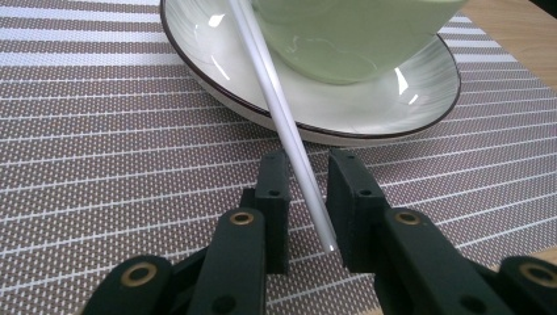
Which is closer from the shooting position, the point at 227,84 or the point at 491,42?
the point at 227,84

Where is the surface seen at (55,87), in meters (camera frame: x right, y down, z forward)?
(-0.114, -0.036, 0.144)

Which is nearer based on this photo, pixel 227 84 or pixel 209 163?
pixel 209 163

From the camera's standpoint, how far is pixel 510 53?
281 mm

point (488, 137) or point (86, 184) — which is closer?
point (86, 184)

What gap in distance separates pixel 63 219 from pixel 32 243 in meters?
0.012

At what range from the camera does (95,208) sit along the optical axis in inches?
4.48

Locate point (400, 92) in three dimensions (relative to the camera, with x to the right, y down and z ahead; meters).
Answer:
(0.079, -0.043, 0.186)

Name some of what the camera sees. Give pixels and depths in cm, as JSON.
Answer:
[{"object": "striped mat", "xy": [99, 131], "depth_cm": 13.4}]

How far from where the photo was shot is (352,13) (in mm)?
119

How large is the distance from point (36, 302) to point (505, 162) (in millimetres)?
245

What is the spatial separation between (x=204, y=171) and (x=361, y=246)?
0.082 m

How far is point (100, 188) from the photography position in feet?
0.389

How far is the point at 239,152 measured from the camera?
0.471 ft

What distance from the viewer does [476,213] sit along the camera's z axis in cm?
15.1

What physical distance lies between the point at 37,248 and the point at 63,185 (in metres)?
0.026

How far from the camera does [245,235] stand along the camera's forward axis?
6.5cm

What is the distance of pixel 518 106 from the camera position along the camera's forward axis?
8.82 inches
